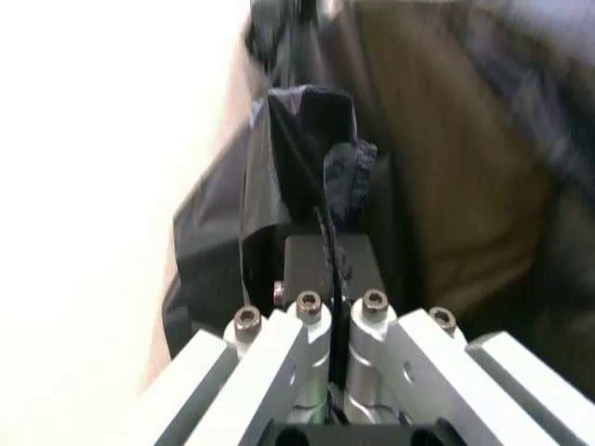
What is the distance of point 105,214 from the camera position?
0.23 metres

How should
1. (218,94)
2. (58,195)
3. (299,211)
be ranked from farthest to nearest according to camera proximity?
(218,94), (58,195), (299,211)

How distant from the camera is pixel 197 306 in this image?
10.11 inches

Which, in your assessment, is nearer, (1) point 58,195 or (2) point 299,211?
(2) point 299,211

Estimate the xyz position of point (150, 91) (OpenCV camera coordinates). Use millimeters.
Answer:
(-116, -80, 235)

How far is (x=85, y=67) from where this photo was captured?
213 mm

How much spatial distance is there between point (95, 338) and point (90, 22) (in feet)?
0.60

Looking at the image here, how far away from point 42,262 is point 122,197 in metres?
0.07

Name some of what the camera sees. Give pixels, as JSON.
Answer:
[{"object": "garbage bag", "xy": [298, 139]}]

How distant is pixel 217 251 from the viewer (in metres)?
0.25

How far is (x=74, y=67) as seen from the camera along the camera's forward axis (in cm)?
21.0

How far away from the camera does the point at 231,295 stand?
0.828 feet

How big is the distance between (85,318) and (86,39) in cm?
16.0

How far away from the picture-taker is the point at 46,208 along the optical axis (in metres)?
0.22

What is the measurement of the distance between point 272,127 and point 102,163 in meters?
0.17

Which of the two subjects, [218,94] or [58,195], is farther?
[218,94]

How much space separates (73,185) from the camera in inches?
8.74

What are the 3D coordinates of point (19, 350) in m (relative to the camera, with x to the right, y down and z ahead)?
(-0.209, 0.070, 0.224)
